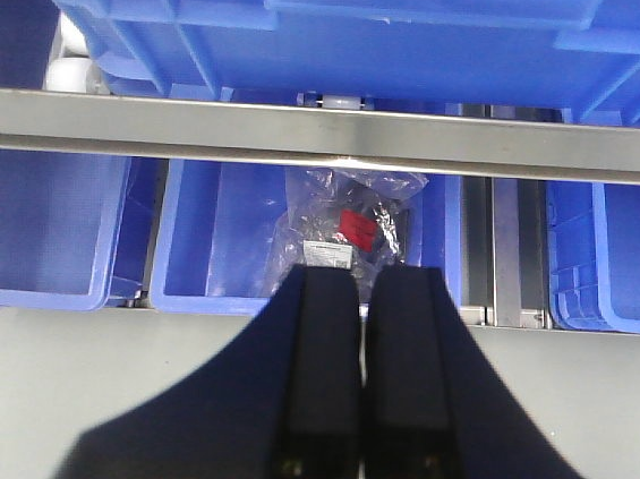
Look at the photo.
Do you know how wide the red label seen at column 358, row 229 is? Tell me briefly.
Just about 5.6cm.

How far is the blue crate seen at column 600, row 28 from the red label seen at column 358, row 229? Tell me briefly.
They're about 57.6cm apart.

